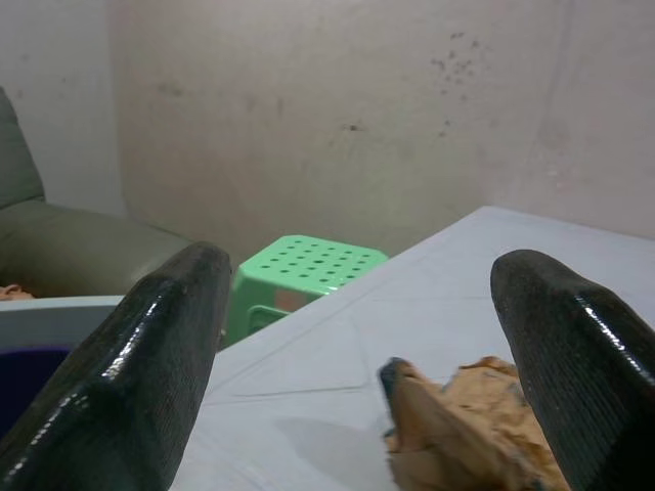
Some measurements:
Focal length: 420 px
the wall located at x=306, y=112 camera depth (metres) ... 0.999
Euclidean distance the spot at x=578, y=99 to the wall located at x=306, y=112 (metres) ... 0.575
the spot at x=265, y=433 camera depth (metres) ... 0.221
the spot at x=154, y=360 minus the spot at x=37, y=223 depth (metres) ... -0.890
